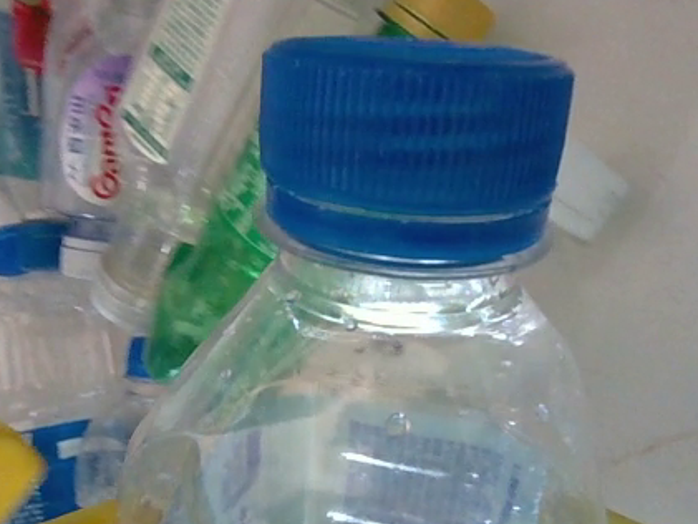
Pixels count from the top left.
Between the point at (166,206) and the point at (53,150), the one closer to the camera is the point at (166,206).
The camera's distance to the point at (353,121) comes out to 2.3 inches.
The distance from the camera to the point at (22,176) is 12.2 inches.
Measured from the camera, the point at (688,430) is 6.9 inches away.
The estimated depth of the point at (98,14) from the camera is 10.9 inches.
